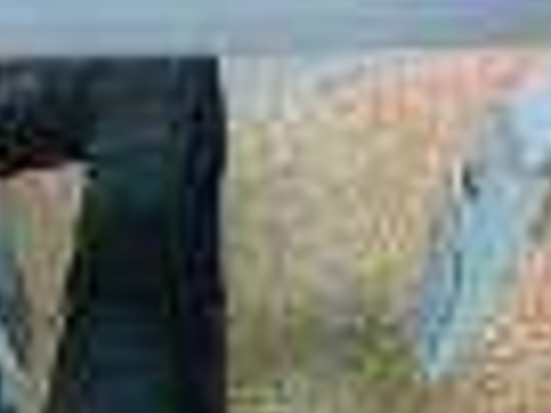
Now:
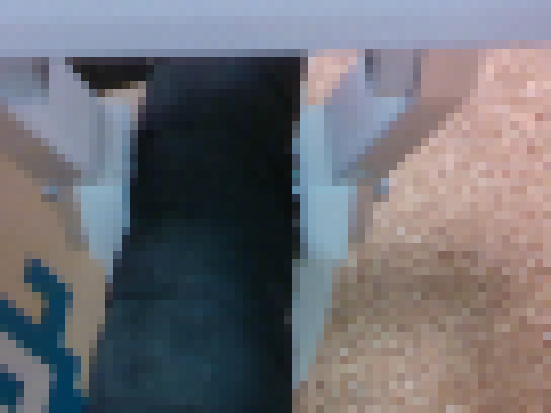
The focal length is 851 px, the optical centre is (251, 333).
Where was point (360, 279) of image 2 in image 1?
[282, 326]
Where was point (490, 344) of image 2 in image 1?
[399, 385]
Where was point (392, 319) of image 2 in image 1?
[313, 362]
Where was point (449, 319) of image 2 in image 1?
[364, 362]
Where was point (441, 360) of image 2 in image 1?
[357, 399]
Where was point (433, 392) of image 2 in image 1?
out of view
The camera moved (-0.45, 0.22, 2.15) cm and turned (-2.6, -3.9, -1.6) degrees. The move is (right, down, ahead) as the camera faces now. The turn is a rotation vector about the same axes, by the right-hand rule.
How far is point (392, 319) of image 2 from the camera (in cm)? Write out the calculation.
Same point in image 1: (313, 362)
Lens distortion: small
Without the rotation = (313, 362) rotated by (2.6, 3.9, 1.6) degrees = (371, 326)
Parallax in x = 371 - 392 = -21 px
Pixels from centre = 371 - 251 = 120 px
Depth = (focal length × move right - pixels from centre × move ahead) / parallax = (851 × (-0.45) - 120 × 2.15) / (-21) = (-382.95 - 258) / (-21) = -640.95 / (-21) = 30.5 cm
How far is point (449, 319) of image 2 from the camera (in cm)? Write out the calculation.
Same point in image 1: (364, 362)
Lens distortion: small
Without the rotation = (364, 362) rotated by (2.6, 3.9, 1.6) degrees = (423, 327)
Parallax in x = 423 - 449 = -26 px
Pixels from centre = 423 - 251 = 172 px
Depth = (focal length × move right - pixels from centre × move ahead) / parallax = (851 × (-0.45) - 172 × 2.15) / (-26) = (-382.95 - 369.8) / (-26) = -752.75 / (-26) = 29.0 cm
